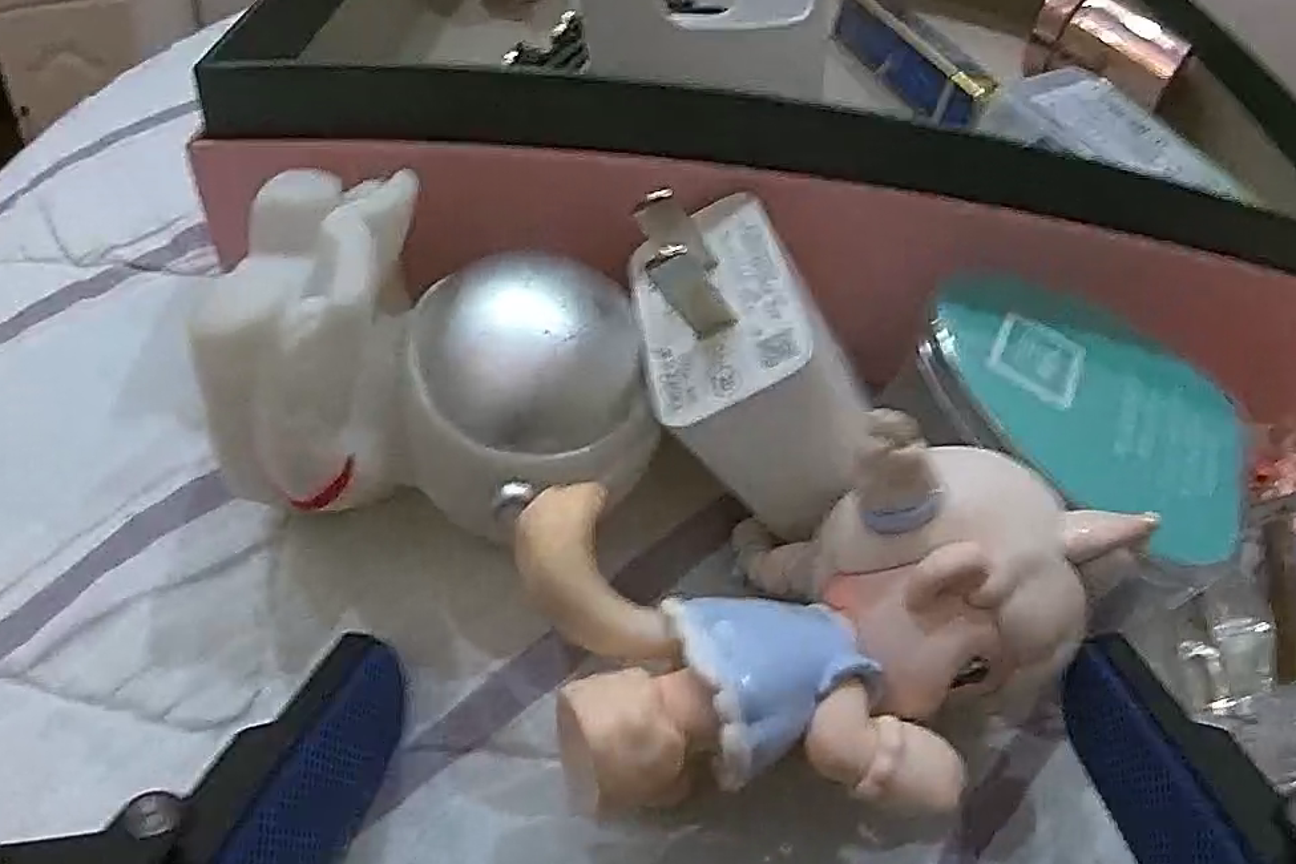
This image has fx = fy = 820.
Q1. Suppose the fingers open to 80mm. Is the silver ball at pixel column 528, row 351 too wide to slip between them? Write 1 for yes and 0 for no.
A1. 0

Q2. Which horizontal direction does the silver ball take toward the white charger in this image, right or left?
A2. Right

